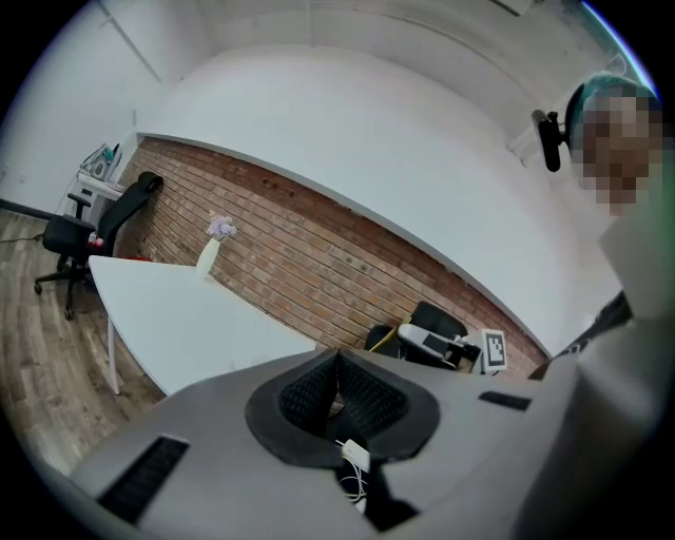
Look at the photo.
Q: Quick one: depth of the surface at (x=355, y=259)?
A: 81.8 cm
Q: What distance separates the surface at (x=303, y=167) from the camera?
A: 68.9 cm
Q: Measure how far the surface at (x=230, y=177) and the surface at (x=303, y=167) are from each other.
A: 54.3 cm
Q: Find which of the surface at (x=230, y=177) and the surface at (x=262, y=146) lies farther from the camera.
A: the surface at (x=230, y=177)
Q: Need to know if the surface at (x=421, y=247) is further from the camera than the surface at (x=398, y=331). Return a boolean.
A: true
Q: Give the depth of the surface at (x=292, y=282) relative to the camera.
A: 80.0 cm
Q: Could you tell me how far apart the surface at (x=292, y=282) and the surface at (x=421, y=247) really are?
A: 68.0 cm
